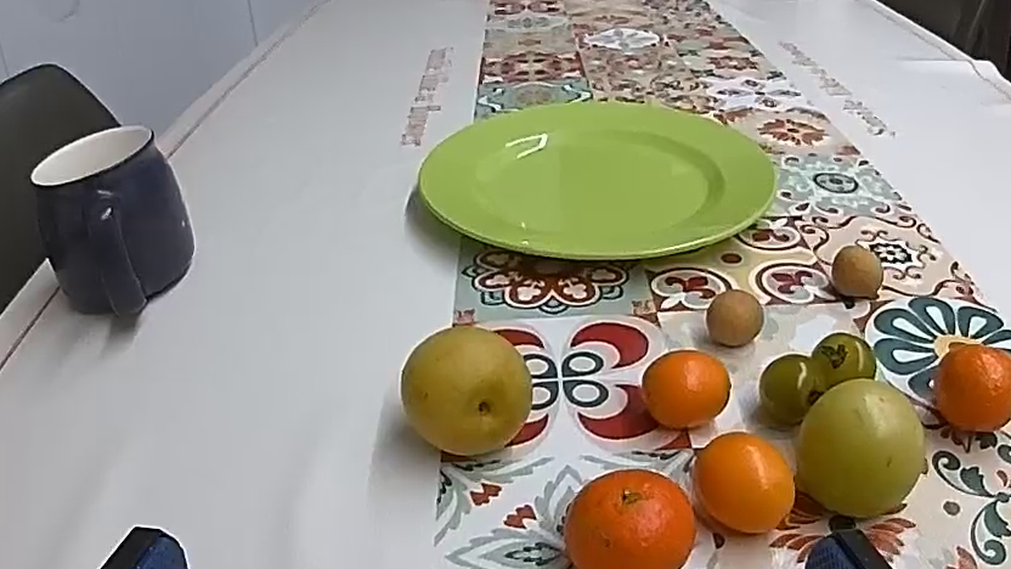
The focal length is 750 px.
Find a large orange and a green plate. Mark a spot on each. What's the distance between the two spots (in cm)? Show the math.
Large orange: at (628, 525), depth ≈ 22.0 cm
Green plate: at (575, 179), depth ≈ 47.3 cm
Difference across the image ≈ 15.5 cm
Depth difference = 47.3 - 22.0 = 25.3 cm
Distance = sqrt(difference across the image^2 + depth difference^2) = sqrt(15.5^2 + 25.3^2) = 29.7 cm
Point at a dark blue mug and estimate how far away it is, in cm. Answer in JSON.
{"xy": [116, 229], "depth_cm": 34.9}
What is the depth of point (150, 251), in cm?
39.0
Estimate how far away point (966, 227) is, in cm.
41.1
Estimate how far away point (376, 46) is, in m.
0.814
